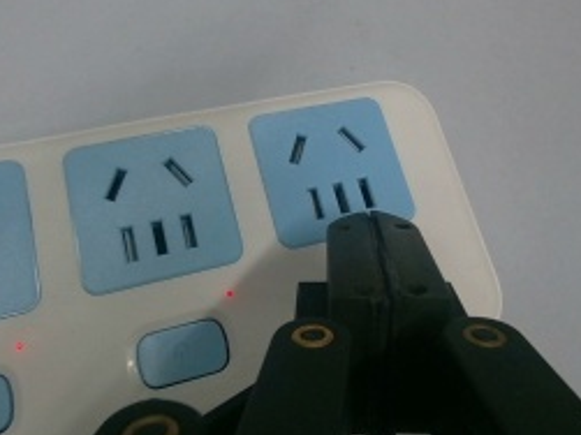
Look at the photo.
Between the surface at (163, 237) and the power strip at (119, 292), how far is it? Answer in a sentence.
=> It's about 0.015 metres.
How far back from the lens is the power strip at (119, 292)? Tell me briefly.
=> Close to 0.108 metres.
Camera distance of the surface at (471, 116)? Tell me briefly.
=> Roughly 0.165 metres from the viewpoint.
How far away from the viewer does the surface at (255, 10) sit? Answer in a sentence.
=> It's 0.168 metres away.
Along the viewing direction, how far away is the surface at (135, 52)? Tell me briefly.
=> Roughly 0.159 metres from the viewpoint.
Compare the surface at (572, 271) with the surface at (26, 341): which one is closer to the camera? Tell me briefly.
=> Going with the surface at (26, 341).
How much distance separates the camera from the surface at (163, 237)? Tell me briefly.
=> About 0.112 metres from the camera.
